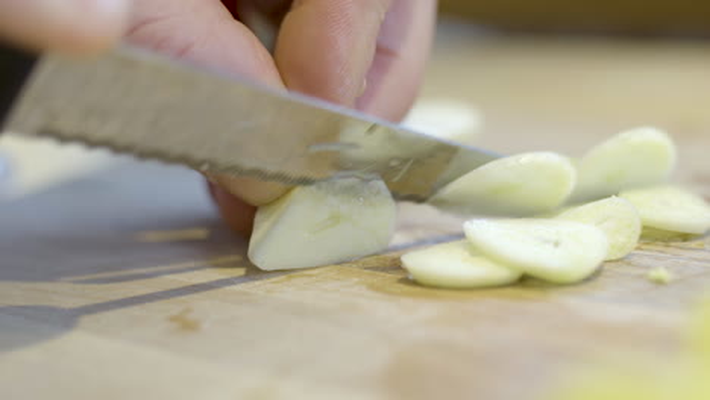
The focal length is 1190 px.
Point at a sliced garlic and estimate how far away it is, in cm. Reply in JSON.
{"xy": [510, 187], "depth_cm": 17.1}
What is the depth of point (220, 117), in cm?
15.0
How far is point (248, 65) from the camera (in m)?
0.167
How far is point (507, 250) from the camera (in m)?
0.153
